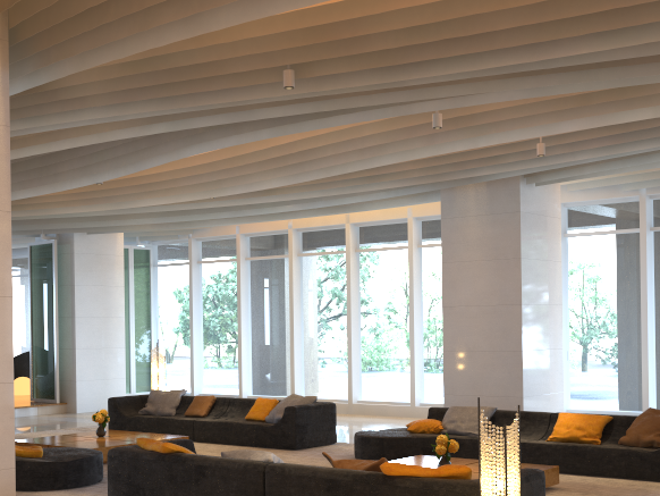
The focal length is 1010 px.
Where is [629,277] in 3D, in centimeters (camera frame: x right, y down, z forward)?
(457, 46, 1543)

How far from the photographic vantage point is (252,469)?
299 inches

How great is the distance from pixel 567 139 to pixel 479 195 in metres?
2.59

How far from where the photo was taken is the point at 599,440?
1074cm

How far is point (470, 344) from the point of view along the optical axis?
14027mm

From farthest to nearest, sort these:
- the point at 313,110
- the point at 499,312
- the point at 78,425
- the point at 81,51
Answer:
the point at 78,425 > the point at 499,312 > the point at 313,110 > the point at 81,51

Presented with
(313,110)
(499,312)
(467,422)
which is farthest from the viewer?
(499,312)

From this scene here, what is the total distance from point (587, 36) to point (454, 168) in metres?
5.87

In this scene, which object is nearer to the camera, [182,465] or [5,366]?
[5,366]

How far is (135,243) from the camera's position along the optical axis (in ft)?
72.6

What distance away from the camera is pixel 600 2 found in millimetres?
6787

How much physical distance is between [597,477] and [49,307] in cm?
1253

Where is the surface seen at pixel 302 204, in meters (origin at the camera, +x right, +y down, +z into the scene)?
(-0.45, -0.68, 16.26)

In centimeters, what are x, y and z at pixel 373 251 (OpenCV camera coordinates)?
(79, 7, 1842)

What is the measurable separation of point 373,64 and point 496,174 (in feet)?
19.0

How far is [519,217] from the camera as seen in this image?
13.7 m

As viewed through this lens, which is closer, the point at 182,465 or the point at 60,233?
the point at 182,465

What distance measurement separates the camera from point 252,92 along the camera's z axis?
8.38 meters

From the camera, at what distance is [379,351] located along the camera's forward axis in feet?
59.7

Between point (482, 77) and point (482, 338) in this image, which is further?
point (482, 338)

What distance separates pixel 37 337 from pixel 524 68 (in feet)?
47.9

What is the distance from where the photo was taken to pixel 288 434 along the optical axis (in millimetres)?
12929

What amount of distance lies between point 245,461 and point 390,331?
1054cm
